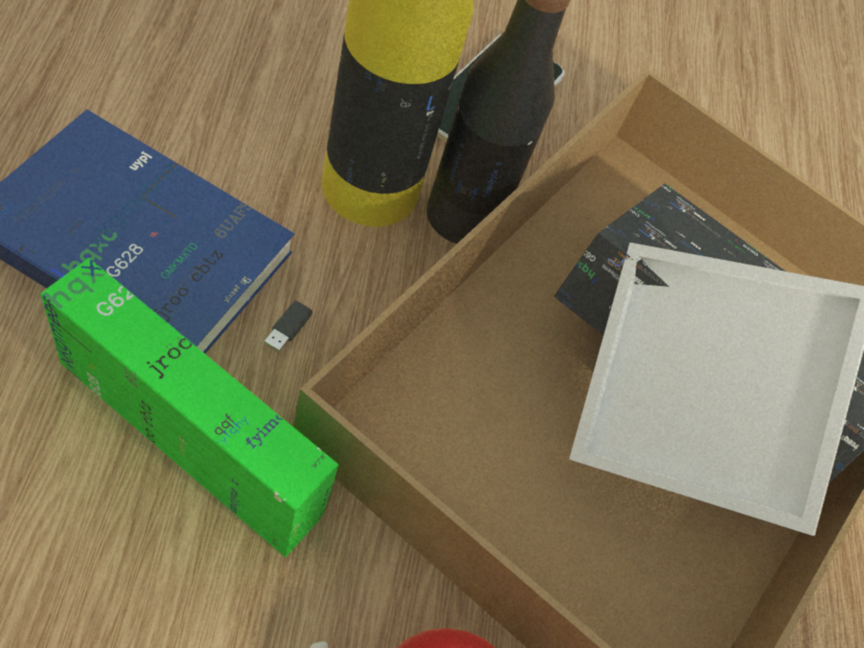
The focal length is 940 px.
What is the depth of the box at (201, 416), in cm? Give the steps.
Real size ≈ 20.5 cm
Edges: (51, 286), (320, 518)
Size in pixels = sqrt((320 - 51)^2 + (518 - 286)^2) = 355 px
Depth = focal length * real size / size in pixels = 940 * 20.5 / 355 = 54.3 cm
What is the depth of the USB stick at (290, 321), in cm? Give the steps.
Real size ≈ 3.9 cm
Edges: (270, 347), (304, 305)
Size in pixels = sqrt((304 - 270)^2 + (347 - 305)^2) = 54 px
Depth = focal length * real size / size in pixels = 940 * 3.9 / 54 = 67.9 cm
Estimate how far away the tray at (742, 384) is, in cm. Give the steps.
Real size ≈ 14.4 cm
Edges: (601, 346), (846, 413)
Size in pixels = sqrt((846 - 601)^2 + (413 - 346)^2) = 254 px
Depth = focal length * real size / size in pixels = 940 * 14.4 / 254 = 53.3 cm
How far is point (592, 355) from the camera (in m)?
0.685
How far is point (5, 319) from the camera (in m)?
0.613
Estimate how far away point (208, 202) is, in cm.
66.3
